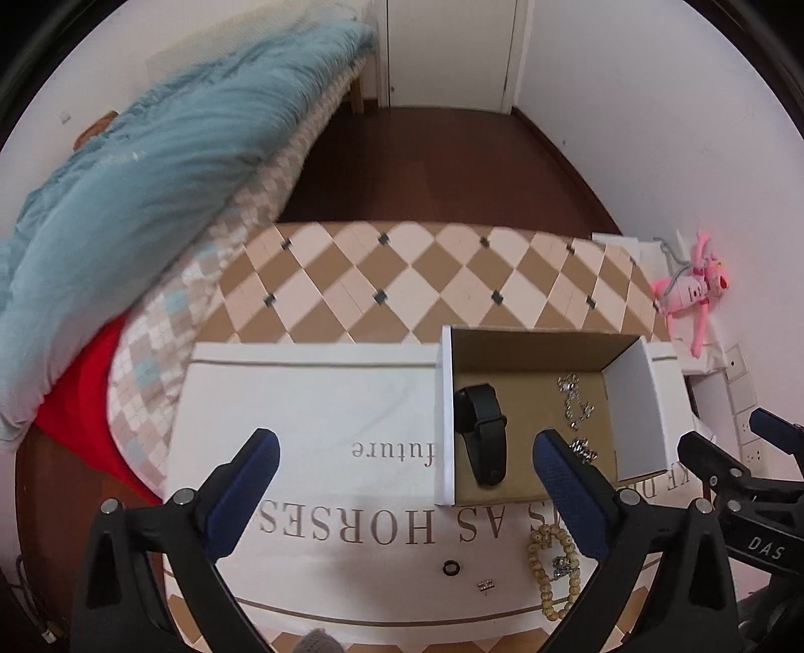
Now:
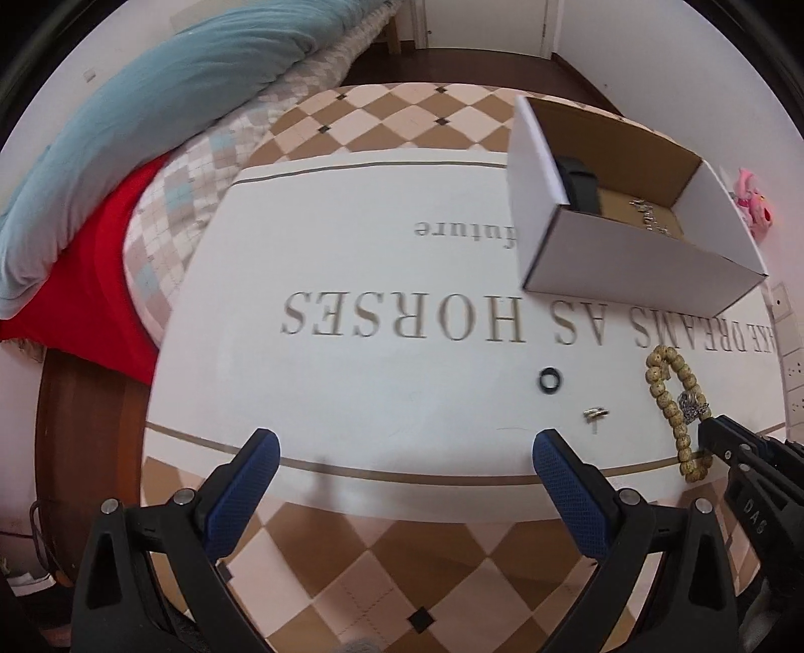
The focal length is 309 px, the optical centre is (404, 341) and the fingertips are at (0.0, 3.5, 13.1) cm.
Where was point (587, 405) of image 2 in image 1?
[480, 579]
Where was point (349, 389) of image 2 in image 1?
[314, 573]
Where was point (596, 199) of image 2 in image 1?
[500, 441]
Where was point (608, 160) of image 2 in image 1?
[535, 355]
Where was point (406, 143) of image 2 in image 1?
[344, 335]
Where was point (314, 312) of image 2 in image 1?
[282, 518]
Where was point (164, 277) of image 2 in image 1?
[150, 452]
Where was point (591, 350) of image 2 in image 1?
[487, 543]
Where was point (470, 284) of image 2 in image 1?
[395, 501]
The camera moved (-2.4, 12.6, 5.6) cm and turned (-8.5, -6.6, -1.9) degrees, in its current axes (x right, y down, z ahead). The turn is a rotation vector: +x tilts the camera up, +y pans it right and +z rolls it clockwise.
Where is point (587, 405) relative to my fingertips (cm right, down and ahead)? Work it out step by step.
Match in image 1: (480, 579)
Lens distortion: too large to triangulate
Estimated depth ~ 14.6 cm
Right of the camera ~ 10.1 cm
Down from the camera ~ 3.5 cm
From the fingertips = (right, down, depth) - fingertips = (10.1, 3.5, 14.6) - (0.0, 3.5, 13.1) = (10.1, 0.0, 1.5) cm
If I closed now, would that point be between the fingertips? no
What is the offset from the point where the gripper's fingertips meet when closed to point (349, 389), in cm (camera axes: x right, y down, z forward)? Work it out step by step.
Match in image 1: (314, 573)
Lens distortion: too large to triangulate
Estimated depth ~ 16.2 cm
Right of the camera = (x - centre x) * depth / focal length = (349 - 404) * 16.2 / 309 = -2.9 cm
Down from the camera = (y - centre y) * depth / focal length = (389 - 341) * 16.2 / 309 = 2.5 cm
From the fingertips = (right, down, depth) - fingertips = (-2.9, 2.5, 16.2) - (0.0, 3.5, 13.1) = (-2.9, -1.0, 3.1) cm
If I closed now, would that point be between the fingertips? no
